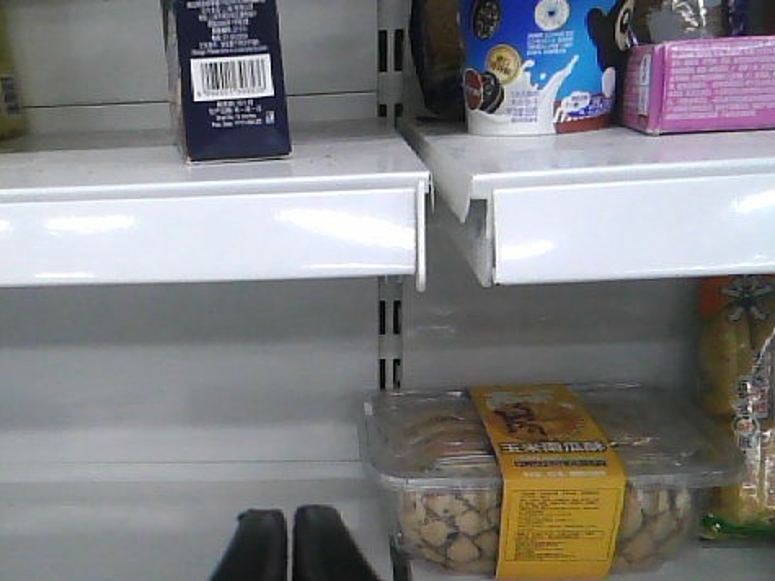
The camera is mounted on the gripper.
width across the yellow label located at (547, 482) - 0.072 meters
